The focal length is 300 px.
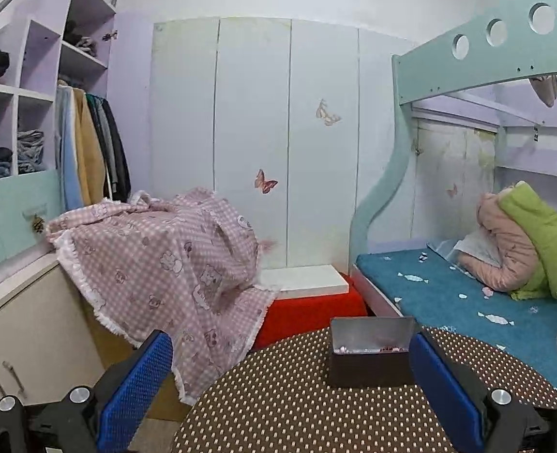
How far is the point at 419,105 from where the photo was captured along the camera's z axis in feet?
5.07

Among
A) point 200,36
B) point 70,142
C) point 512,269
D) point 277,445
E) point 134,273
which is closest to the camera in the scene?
point 277,445

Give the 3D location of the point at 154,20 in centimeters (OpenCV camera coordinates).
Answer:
(-70.4, -116.9, 126.9)

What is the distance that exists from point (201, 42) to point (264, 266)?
1341 mm

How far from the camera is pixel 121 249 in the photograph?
834mm

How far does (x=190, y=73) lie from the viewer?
1.42 meters

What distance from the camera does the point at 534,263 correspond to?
3.280 ft

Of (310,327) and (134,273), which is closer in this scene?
(134,273)

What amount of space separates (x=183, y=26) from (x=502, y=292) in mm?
2198

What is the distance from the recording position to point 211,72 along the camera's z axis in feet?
4.70

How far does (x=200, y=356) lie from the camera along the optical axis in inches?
34.37

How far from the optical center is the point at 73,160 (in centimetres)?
93.2

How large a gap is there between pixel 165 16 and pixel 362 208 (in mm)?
1628

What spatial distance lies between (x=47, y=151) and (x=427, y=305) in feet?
5.51

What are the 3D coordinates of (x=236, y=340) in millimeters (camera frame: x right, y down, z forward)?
(-179, 475, 1180)

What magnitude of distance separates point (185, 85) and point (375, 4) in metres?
1.28

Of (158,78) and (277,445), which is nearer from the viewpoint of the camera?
(277,445)

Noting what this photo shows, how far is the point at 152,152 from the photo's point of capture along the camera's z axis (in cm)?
148.0

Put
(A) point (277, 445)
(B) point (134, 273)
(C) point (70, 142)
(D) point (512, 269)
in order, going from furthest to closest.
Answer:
1. (D) point (512, 269)
2. (C) point (70, 142)
3. (B) point (134, 273)
4. (A) point (277, 445)

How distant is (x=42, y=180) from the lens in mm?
802

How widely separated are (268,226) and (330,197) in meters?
0.38

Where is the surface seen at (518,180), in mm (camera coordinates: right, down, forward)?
(1600, -350, 1506)

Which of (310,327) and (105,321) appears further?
(310,327)
